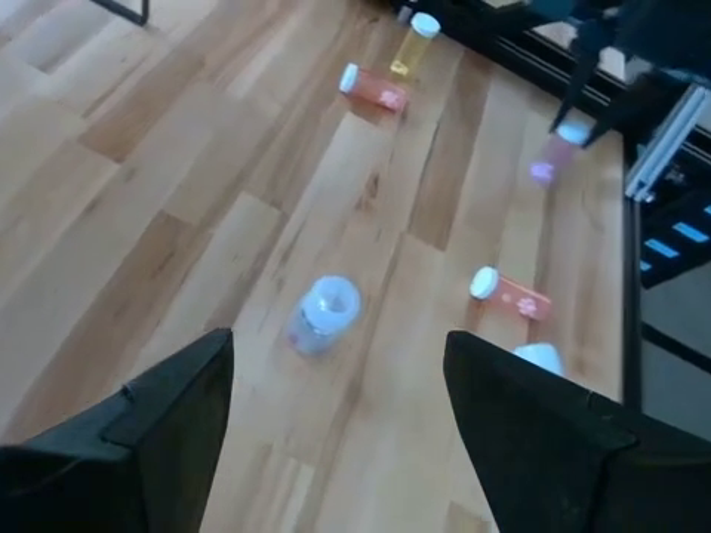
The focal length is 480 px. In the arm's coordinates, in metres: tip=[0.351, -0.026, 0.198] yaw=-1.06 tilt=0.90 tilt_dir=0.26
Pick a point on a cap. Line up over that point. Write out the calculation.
Cap: pixel (485, 282)
Going straight down, the gripper lands at: (221, 470)
Gap right in the image ≈ 0.203 m
Gap up in the image ≈ 0.150 m
Image right, in the arm's axes = (cos(yaw), sin(yaw)) = (cos(-1.06), sin(-1.06)) = (0.489, -0.872)
Image up, in the arm's axes = (-sin(yaw), cos(yaw)) = (0.872, 0.489)
Move = gap right * image right + gap up * image up = 0.203 * (0.489, -0.872) + 0.150 * (0.872, 0.489) = (0.230, -0.104) m
Target = tip + move = (0.351, -0.026) + (0.230, -0.104) = (0.581, -0.130) m
Length of the move = sqrt(0.230^2 + (-0.104)^2) = 0.252 m
Lined up before moving (within 0.02 m)? 0.252 >= 0.02, so no
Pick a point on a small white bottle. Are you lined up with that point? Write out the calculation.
Small white bottle: pixel (326, 311)
Going straight down, the gripper lands at: (221, 470)
Gap right in the image ≈ 0.049 m
Gap up in the image ≈ 0.085 m
Image right, in the arm's axes = (cos(yaw), sin(yaw)) = (cos(-1.06), sin(-1.06)) = (0.489, -0.872)
Image up, in the arm's axes = (-sin(yaw), cos(yaw)) = (0.872, 0.489)
Move = gap right * image right + gap up * image up = 0.049 * (0.489, -0.872) + 0.085 * (0.872, 0.489) = (0.098, -0.001) m
Target = tip + move = (0.351, -0.026) + (0.098, -0.001) = (0.449, -0.027) m
Length of the move = sqrt(0.098^2 + (-0.001)^2) = 0.098 m
Lined up (within 0.02 m)? 0.098 >= 0.02, so no
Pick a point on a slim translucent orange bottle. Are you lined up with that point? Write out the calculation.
Slim translucent orange bottle: pixel (369, 88)
Going straight down, the gripper lands at: (221, 470)
Gap right in the image ≈ 0.114 m
Gap up in the image ≈ 0.351 m
Image right, in the arm's axes = (cos(yaw), sin(yaw)) = (cos(-1.06), sin(-1.06)) = (0.489, -0.872)
Image up, in the arm's axes = (-sin(yaw), cos(yaw)) = (0.872, 0.489)
Move = gap right * image right + gap up * image up = 0.114 * (0.489, -0.872) + 0.351 * (0.872, 0.489) = (0.362, 0.072) m
Target = tip + move = (0.351, -0.026) + (0.362, 0.072) = (0.713, 0.046) m
Length of the move = sqrt(0.362^2 + 0.072^2) = 0.369 m
Lined up (within 0.02 m)? 0.369 >= 0.02, so no
